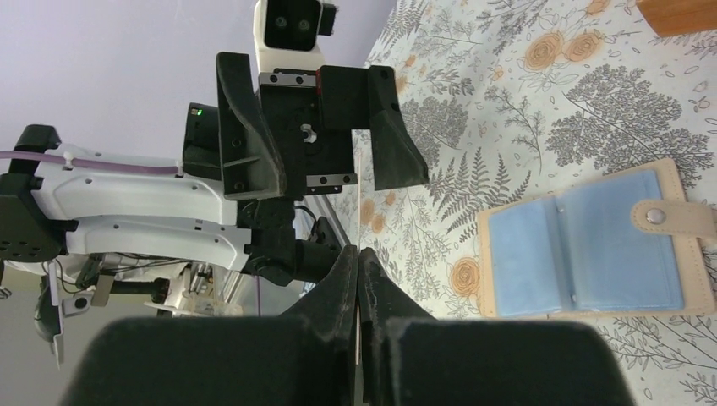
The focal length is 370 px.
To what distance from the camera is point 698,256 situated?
8.85 inches

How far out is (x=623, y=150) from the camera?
10.89 inches

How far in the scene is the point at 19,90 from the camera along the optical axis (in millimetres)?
568

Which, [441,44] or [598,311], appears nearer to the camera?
[598,311]

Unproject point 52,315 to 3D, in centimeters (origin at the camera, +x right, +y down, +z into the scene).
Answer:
(-66.2, 23.1, 77.4)

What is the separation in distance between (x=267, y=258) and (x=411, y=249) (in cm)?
19.0

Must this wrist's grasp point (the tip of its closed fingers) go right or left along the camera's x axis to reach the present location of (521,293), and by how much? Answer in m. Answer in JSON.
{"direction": "right", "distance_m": 0.130}

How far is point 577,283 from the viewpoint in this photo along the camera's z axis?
27.6 cm

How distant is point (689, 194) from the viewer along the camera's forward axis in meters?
0.239

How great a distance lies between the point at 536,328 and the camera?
33 mm

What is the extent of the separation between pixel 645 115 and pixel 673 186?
6.3 centimetres

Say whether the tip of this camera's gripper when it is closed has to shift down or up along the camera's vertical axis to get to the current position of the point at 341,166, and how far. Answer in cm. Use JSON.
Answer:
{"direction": "up", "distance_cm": 5.2}

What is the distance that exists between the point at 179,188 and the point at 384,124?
0.742 feet

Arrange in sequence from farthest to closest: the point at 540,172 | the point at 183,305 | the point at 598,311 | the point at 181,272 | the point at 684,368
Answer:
the point at 181,272 → the point at 183,305 → the point at 540,172 → the point at 598,311 → the point at 684,368

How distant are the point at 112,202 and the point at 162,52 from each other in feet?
1.193

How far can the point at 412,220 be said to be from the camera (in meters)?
0.458

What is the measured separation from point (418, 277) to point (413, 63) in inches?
12.74

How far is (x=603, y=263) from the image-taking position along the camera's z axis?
0.876 ft

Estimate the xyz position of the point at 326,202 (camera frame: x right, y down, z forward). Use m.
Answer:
(-0.063, -0.008, 0.660)

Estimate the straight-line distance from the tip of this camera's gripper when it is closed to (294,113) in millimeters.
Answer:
173

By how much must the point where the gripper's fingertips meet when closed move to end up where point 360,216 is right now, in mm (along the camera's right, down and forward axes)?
(-1, -3, 411)

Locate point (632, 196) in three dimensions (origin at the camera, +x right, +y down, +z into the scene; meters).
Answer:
(0.192, -0.007, 0.256)

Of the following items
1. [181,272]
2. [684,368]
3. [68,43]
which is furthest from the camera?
[181,272]

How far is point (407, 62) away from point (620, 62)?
0.323 metres

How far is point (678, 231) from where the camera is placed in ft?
0.701

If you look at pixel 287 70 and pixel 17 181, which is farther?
pixel 17 181

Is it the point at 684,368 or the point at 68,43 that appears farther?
the point at 68,43
